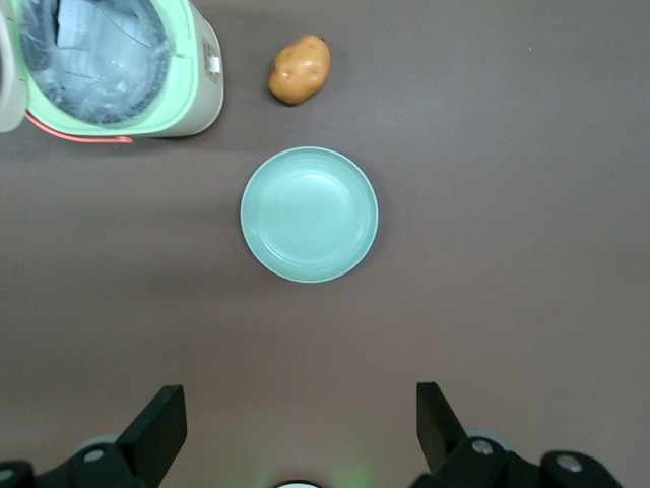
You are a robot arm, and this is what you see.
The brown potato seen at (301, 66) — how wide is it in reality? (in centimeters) 9.0 cm
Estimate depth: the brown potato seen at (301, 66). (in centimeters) 49.2 cm
